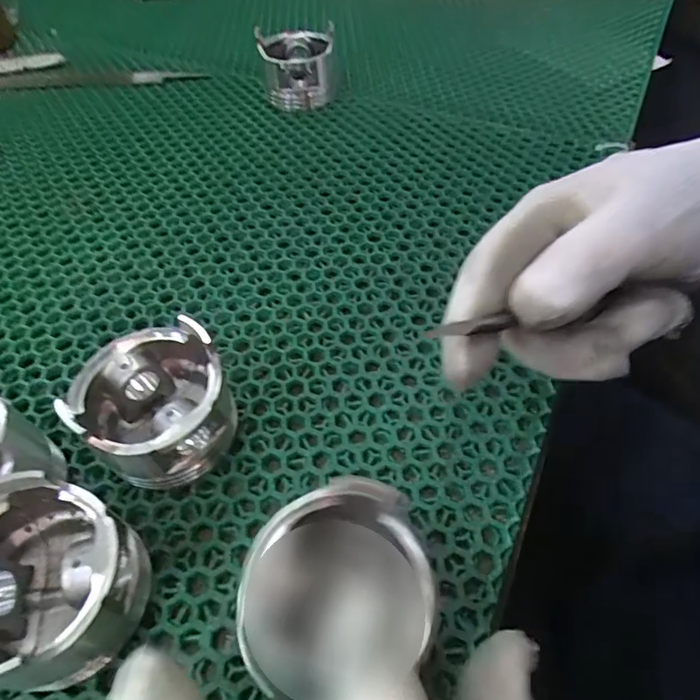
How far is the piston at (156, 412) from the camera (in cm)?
23.4
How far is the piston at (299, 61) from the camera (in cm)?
43.5
